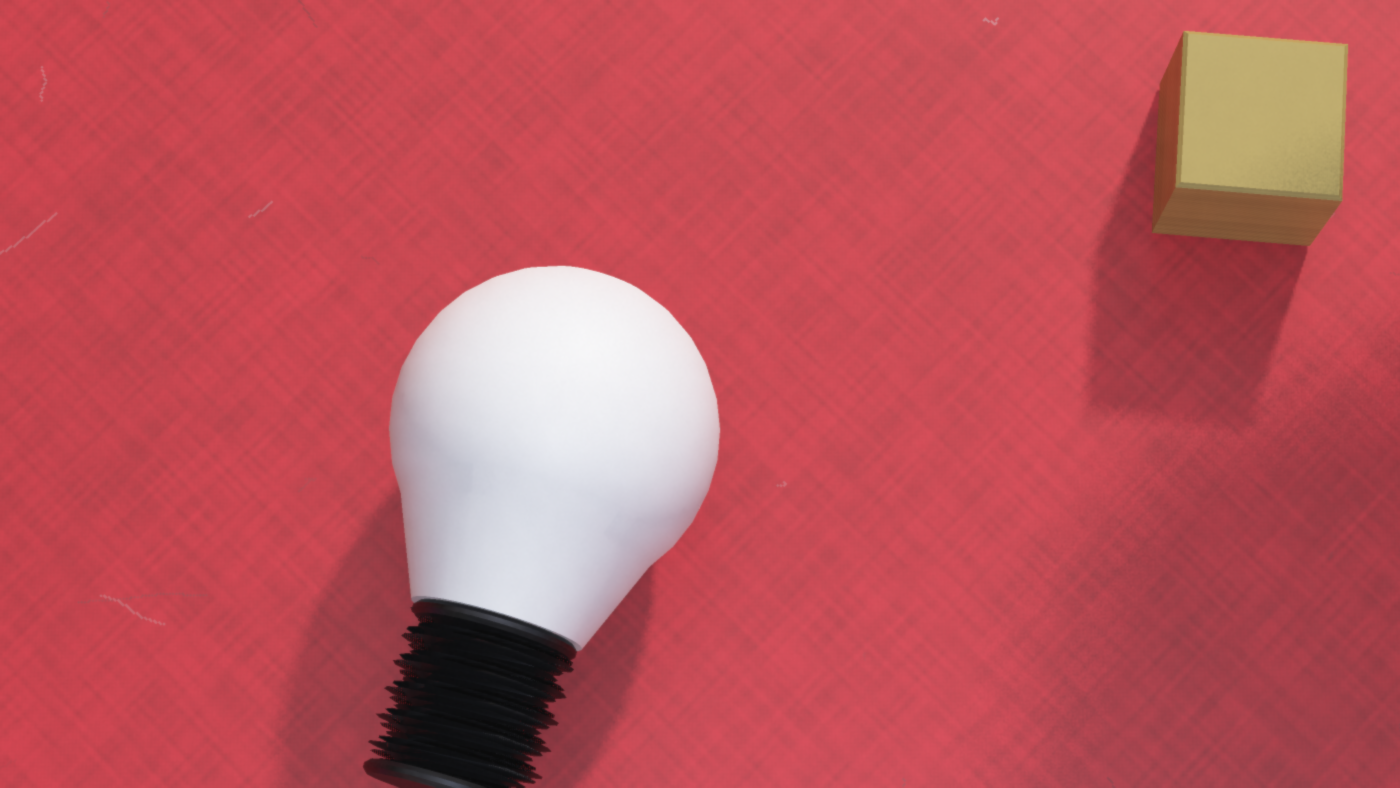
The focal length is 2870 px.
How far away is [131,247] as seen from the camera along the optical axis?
458 mm

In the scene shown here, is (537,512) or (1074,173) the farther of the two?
(1074,173)

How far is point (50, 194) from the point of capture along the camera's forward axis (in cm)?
46.0

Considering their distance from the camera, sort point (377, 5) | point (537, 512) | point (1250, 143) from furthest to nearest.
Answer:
point (377, 5), point (1250, 143), point (537, 512)

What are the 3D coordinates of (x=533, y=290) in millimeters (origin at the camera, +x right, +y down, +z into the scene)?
(-24, -15, 412)

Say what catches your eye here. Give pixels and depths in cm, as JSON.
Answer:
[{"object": "bulb", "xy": [531, 505], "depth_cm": 40.3}]

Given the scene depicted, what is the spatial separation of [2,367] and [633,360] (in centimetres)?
11.1

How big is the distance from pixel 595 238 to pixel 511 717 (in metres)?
0.086

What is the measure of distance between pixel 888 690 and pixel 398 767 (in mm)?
81

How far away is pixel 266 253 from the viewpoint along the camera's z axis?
45.7 cm

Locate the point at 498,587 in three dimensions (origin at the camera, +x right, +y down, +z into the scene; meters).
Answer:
(-0.029, 0.027, 0.405)

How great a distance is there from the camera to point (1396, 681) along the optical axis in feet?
1.447

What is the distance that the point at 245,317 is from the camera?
17.91 inches

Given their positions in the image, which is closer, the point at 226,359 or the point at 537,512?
the point at 537,512

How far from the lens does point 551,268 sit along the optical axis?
0.420 m

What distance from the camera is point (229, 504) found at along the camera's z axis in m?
0.448

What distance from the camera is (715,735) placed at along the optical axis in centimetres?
43.9
